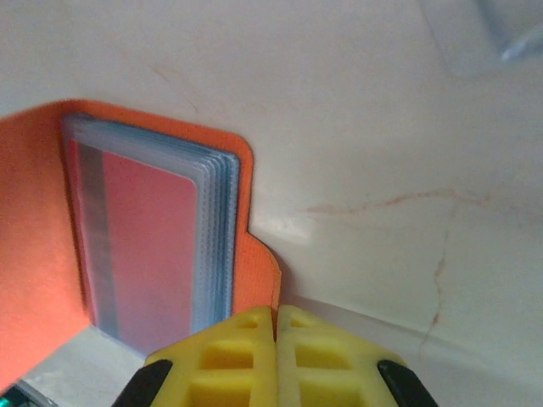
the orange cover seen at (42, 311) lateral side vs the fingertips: left
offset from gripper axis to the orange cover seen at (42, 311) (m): left by 0.097 / down by 0.030
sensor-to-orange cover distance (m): 0.138
